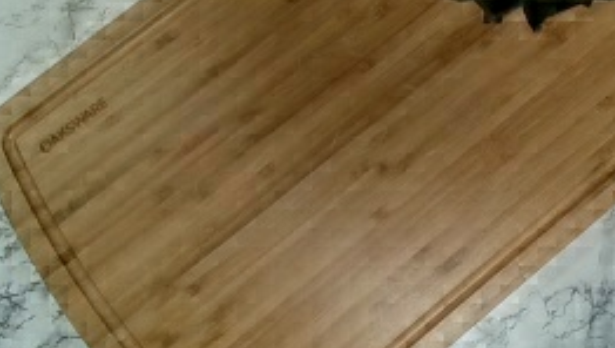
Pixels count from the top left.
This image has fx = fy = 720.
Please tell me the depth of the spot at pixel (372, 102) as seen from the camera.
Approximately 46 cm
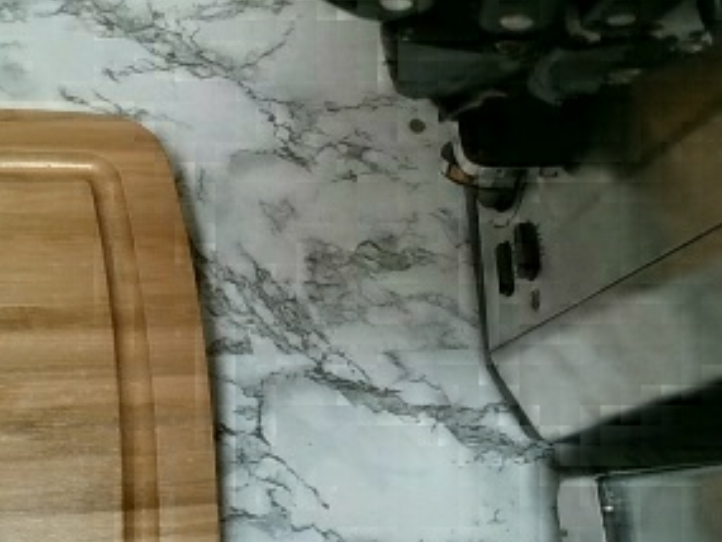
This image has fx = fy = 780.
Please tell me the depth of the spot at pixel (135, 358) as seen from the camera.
Approximately 23 cm
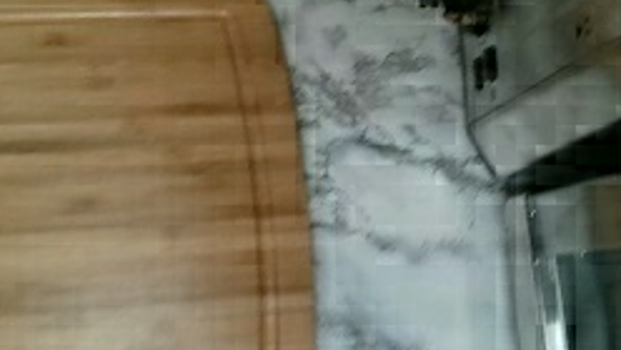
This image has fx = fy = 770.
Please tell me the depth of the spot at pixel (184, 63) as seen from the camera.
Approximately 38 cm
